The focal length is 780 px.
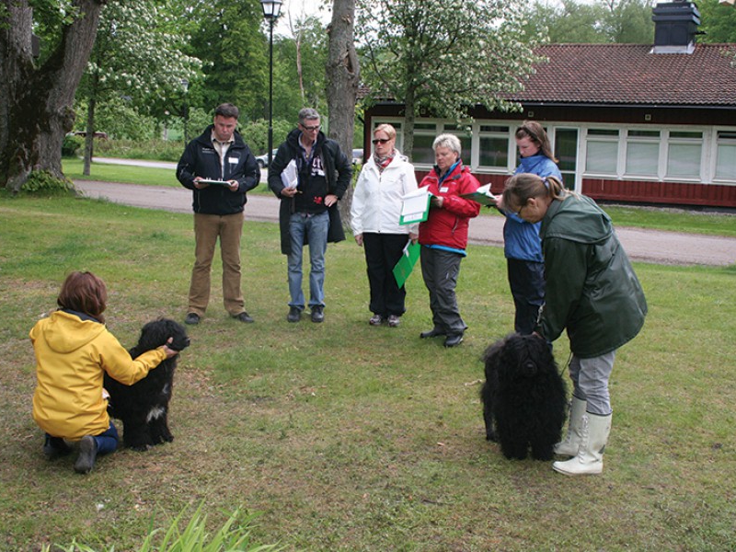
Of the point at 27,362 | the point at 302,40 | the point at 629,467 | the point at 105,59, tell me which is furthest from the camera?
the point at 302,40

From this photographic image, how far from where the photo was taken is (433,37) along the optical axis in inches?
1005

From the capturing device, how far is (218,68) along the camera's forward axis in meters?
54.4

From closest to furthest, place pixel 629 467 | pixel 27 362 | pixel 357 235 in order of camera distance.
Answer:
pixel 629 467
pixel 27 362
pixel 357 235

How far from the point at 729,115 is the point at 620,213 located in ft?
19.0

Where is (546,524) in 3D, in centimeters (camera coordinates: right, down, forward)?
(95, 133, 417)

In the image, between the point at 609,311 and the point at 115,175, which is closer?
the point at 609,311

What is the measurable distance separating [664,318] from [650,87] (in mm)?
22633

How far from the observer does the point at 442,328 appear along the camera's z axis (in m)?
7.79

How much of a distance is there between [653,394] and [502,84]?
21960 millimetres

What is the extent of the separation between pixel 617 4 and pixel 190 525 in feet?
230

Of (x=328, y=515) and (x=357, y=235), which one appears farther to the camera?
(x=357, y=235)

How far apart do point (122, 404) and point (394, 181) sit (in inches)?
156

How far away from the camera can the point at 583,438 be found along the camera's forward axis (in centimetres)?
479

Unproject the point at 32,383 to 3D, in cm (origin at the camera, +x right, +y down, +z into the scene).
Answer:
(-262, 84, 611)

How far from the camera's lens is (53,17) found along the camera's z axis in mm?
16892

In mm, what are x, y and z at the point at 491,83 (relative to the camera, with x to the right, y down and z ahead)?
(4218, -6568, 26558)

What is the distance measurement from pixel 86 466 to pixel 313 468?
1311 millimetres

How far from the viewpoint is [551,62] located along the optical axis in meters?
33.0

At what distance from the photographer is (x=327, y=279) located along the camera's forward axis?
10839 millimetres

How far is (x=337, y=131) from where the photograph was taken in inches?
603

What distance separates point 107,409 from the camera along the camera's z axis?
4.83 m

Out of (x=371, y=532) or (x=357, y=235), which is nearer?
(x=371, y=532)
